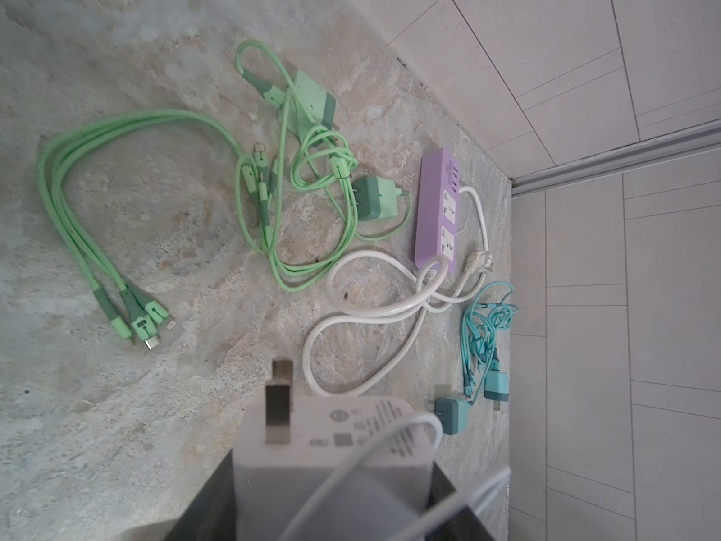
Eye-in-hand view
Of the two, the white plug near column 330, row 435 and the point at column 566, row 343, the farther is the point at column 566, row 343.
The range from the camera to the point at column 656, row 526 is 20.8 inches.
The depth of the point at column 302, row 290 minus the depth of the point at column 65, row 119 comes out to 4.6 inches.
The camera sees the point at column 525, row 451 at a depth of 25.8 inches.
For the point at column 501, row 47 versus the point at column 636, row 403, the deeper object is the point at column 636, row 403.
